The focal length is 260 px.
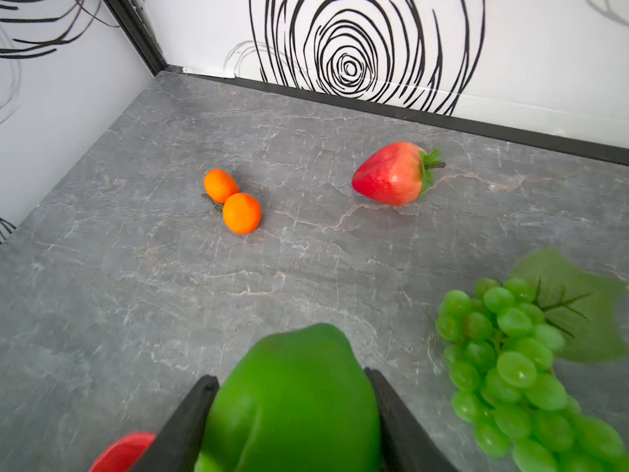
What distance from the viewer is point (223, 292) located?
281mm

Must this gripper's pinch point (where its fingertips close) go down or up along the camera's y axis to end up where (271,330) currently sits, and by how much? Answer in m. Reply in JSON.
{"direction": "down", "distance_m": 0.038}

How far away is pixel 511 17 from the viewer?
0.272 metres

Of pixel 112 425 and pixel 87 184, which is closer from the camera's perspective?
pixel 112 425

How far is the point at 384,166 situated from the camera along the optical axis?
266mm

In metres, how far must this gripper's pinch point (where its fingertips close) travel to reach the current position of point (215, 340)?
0.196

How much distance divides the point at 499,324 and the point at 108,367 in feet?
1.186

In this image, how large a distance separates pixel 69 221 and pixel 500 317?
1.739 feet

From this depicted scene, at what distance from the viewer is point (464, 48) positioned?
0.307 meters

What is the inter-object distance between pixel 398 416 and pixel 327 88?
0.435 meters

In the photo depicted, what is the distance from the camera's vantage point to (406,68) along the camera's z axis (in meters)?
0.350

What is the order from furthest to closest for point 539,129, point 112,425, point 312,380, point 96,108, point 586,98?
point 96,108 > point 539,129 > point 586,98 > point 112,425 > point 312,380

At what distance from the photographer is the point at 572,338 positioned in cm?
20.5

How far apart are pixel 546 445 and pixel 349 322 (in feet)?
0.447

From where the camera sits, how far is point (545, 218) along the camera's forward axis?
271 millimetres

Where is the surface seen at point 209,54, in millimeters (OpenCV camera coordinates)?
(-200, -321, 477)

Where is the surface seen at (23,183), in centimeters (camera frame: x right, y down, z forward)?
(-51.4, -8.6, 41.1)

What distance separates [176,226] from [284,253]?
15.6cm

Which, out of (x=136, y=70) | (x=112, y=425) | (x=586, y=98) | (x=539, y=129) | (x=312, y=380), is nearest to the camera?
(x=312, y=380)

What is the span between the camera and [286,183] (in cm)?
33.3

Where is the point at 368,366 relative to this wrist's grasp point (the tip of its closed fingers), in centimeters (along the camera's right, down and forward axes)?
(5.7, 5.6, 14.0)

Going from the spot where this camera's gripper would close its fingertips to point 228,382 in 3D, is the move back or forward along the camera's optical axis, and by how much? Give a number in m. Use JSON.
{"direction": "back", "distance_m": 0.024}

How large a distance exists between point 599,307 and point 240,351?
26.7 centimetres

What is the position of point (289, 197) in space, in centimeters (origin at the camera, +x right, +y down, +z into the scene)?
(-3.3, -4.4, 32.3)

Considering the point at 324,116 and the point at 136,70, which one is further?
the point at 136,70

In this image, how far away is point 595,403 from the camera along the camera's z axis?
0.684ft

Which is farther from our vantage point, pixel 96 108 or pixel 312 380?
pixel 96 108
